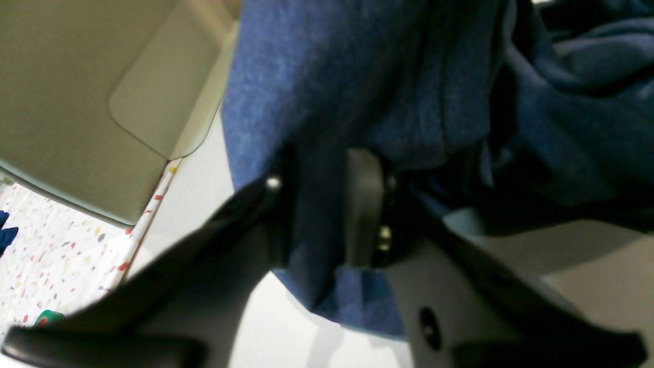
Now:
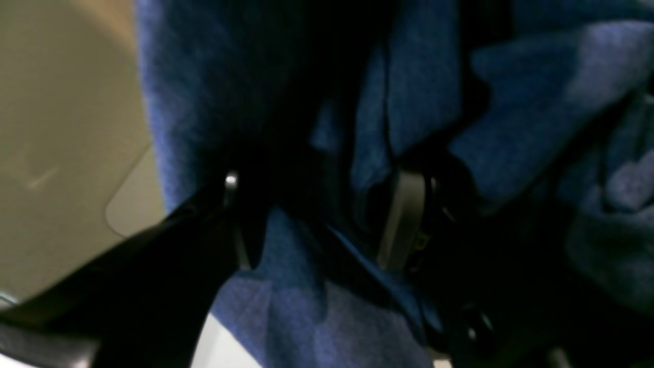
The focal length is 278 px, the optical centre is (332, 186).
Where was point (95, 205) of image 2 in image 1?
[103, 97]
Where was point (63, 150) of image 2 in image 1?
[70, 33]
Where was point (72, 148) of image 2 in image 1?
[79, 34]
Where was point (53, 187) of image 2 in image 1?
[63, 71]
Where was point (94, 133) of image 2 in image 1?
[99, 21]
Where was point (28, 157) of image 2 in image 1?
[37, 33]
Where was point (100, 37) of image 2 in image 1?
out of view
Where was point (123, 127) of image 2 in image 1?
[127, 21]
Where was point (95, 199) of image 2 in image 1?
[103, 91]
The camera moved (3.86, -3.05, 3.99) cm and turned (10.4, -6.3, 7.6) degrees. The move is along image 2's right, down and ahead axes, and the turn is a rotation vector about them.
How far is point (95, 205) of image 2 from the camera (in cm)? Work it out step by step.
In image 1: (103, 97)
Lens distortion: small
Corrected for the turn = (103, 97) rotated by (-10.4, 6.3, -7.6) degrees = (150, 180)
Shift in x = 150 − 95 = 55 px
Pixels from centre = 150 − 332 = -182 px
Depth = (focal length × move right − pixels from centre × move ahead) / shift = (278 × 3.86 − (-182) × 3.99) / 55 = (1073.08 − (-726.18)) / 55 = 1799.26 / 55 = 32.7 cm
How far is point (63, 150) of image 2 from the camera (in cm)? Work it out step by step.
In image 1: (70, 33)
Lens distortion: small
Corrected for the turn = (70, 33) rotated by (-10.4, 6.3, -7.6) degrees = (125, 131)
Shift in x = 125 − 63 = 62 px
Pixels from centre = 125 − 332 = -207 px
Depth = (focal length × move right − pixels from centre × move ahead) / shift = (278 × 3.86 − (-207) × 3.99) / 62 = (1073.08 − (-825.93)) / 62 = 1899.01 / 62 = 30.6 cm
